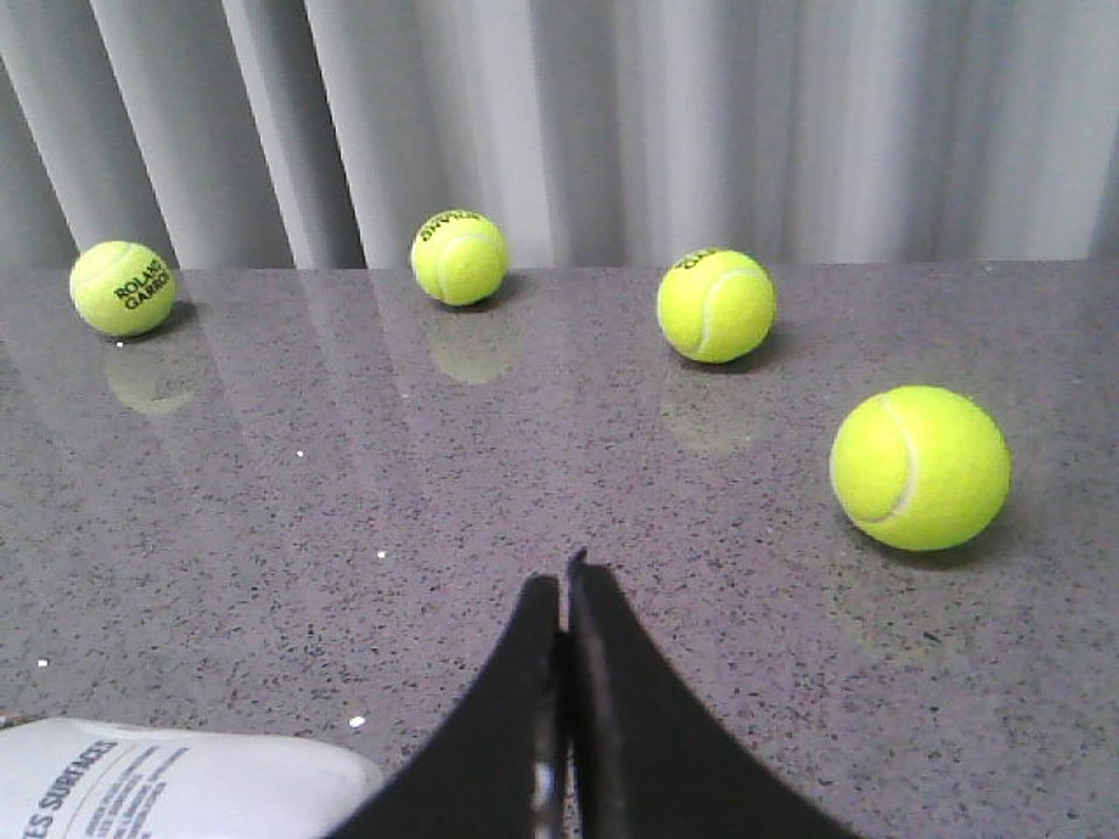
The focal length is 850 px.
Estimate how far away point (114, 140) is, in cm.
71.6
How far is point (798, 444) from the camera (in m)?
0.423
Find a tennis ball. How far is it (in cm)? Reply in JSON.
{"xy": [918, 455], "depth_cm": 32.0}
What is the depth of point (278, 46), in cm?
63.6
